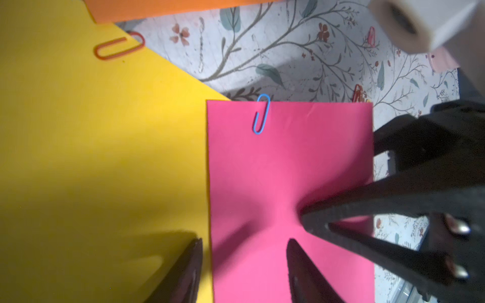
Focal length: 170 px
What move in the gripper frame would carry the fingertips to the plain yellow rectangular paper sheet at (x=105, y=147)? It's 6.2 centimetres left, 5.5 centimetres up and 0.7 centimetres forward.
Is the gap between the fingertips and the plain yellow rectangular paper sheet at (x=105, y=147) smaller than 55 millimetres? No.
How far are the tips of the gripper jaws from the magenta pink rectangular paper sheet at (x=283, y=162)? That's about 5.3 centimetres.
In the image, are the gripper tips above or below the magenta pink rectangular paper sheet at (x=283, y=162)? In the image, the gripper tips are below the magenta pink rectangular paper sheet at (x=283, y=162).
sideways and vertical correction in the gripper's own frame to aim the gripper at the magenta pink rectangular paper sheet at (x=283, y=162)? Shift 2.7 centimetres right and 3.2 centimetres up.
